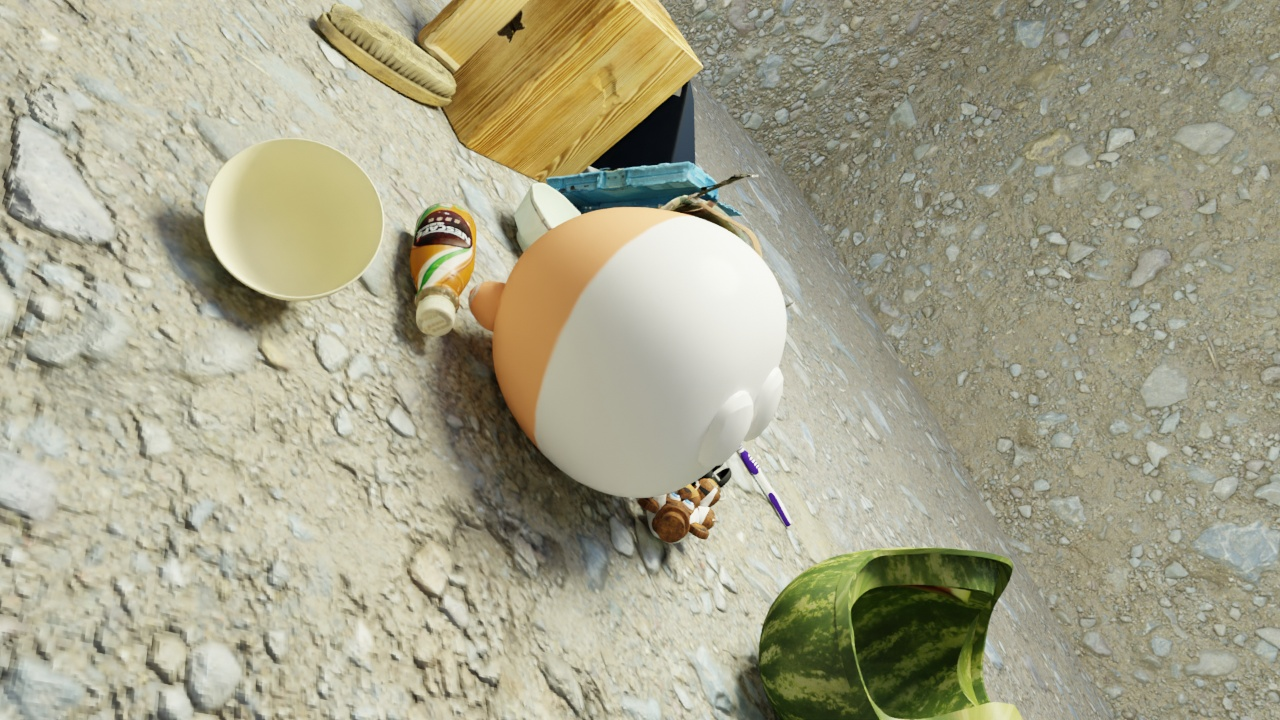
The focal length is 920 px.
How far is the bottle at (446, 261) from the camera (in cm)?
84.1
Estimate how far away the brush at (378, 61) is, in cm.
107.4
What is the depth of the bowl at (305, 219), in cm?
67.2
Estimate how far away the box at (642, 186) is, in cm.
128.5
